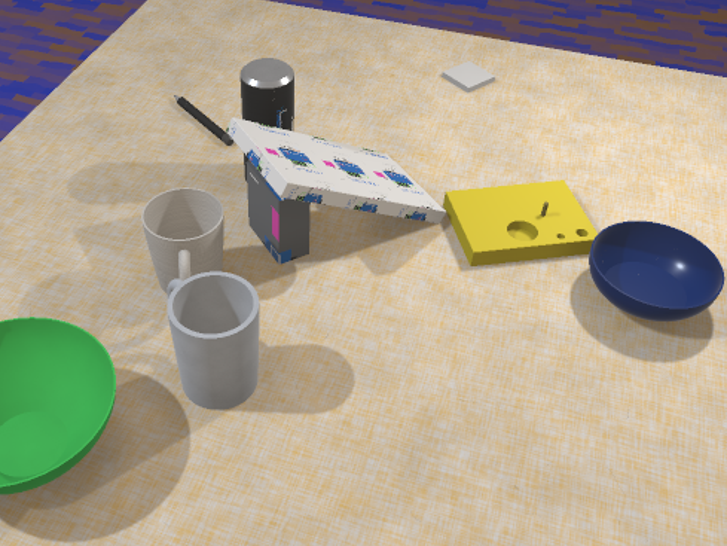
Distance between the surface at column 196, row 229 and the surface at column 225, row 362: 19.3cm
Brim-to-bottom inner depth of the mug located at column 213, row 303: 8.4cm
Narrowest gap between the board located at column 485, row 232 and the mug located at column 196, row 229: 23.8cm
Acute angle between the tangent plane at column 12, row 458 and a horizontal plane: 0°
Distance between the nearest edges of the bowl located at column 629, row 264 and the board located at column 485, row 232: 1.0cm
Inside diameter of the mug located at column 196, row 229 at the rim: 6.9cm
